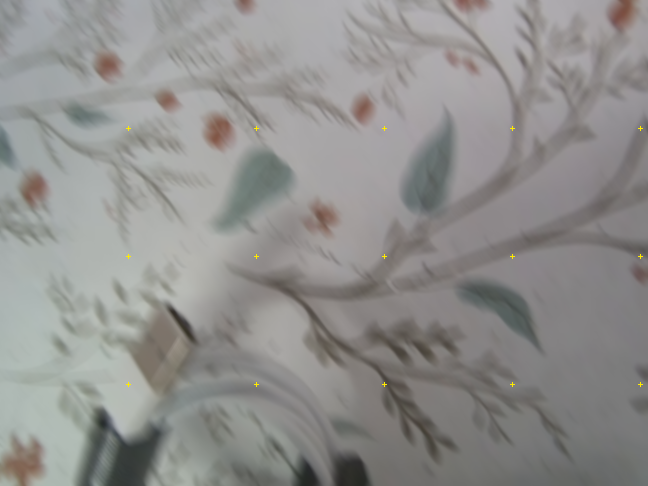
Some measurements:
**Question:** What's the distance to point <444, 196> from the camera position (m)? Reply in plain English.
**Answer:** 0.121 m.

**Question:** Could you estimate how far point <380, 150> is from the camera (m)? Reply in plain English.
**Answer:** About 0.128 m from the camera.

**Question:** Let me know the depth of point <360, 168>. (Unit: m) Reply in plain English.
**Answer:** It's about 0.128 m away.

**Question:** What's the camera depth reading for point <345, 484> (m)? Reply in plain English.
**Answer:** 0.079 m.

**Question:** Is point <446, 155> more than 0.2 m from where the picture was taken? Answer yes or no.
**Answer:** no

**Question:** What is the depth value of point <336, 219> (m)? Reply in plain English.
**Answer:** The depth is 0.126 m.

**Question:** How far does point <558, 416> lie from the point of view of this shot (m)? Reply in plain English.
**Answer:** About 0.104 m.

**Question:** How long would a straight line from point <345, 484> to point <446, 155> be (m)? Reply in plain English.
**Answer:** 0.095 m

